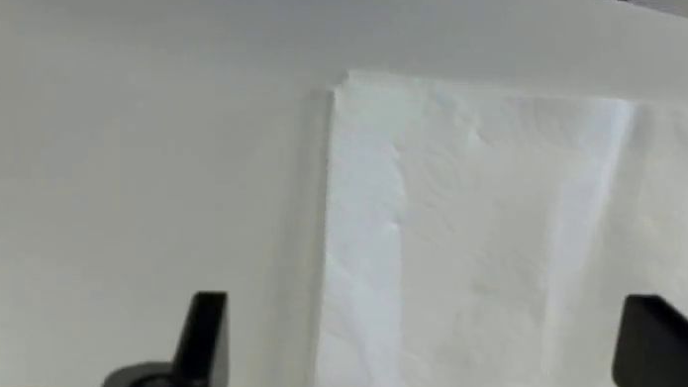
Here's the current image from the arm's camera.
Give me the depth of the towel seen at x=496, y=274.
0.390 m
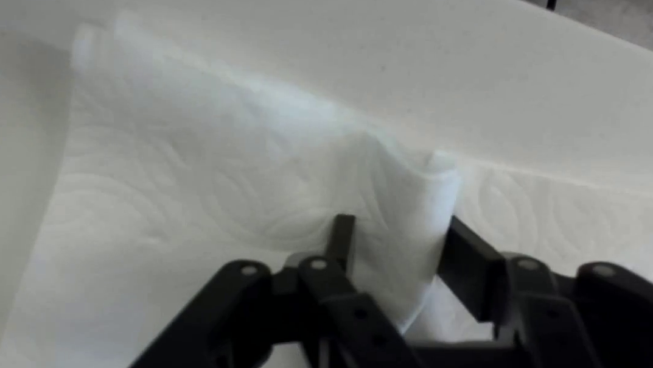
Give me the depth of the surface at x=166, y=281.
0.171 m
